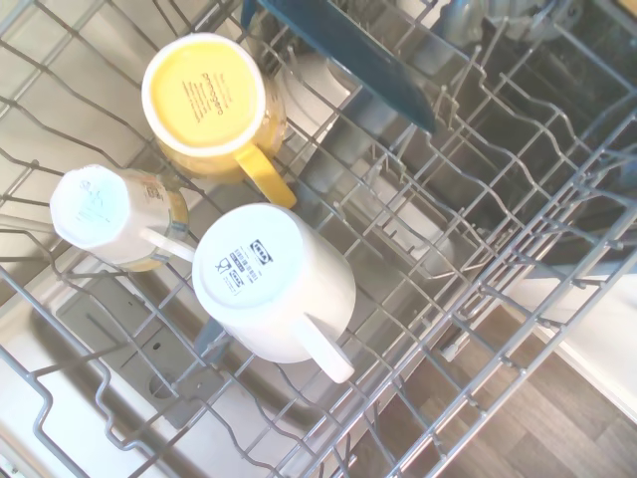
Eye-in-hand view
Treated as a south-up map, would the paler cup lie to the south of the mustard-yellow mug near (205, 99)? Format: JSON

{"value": "no"}

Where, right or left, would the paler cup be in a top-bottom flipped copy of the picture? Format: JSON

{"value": "left"}

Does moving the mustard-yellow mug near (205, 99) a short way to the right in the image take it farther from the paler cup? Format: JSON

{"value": "yes"}

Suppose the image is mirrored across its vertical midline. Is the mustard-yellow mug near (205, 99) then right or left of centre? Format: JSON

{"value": "right"}

